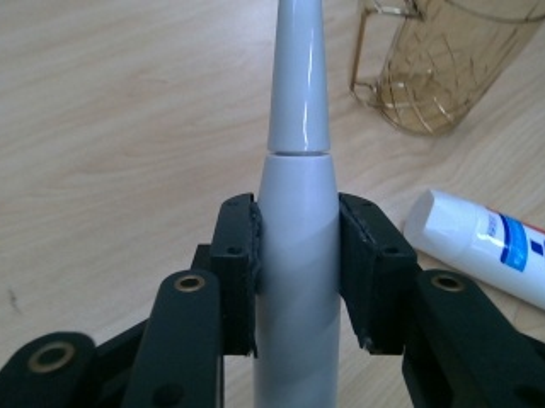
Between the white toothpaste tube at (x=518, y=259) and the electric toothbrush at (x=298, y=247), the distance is 7 inches.
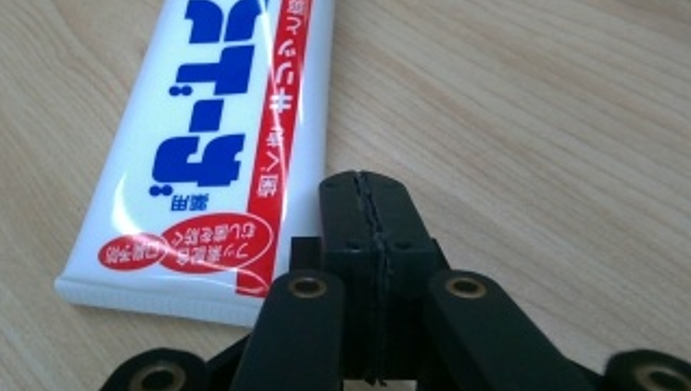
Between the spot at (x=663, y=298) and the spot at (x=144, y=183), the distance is 5 inches.
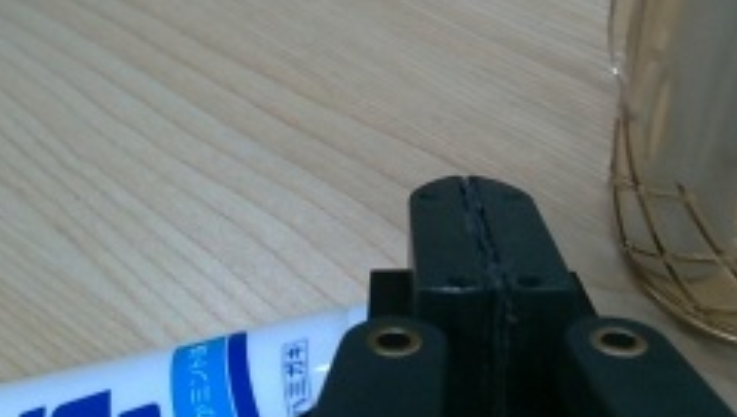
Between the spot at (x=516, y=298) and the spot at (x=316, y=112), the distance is 5 inches.
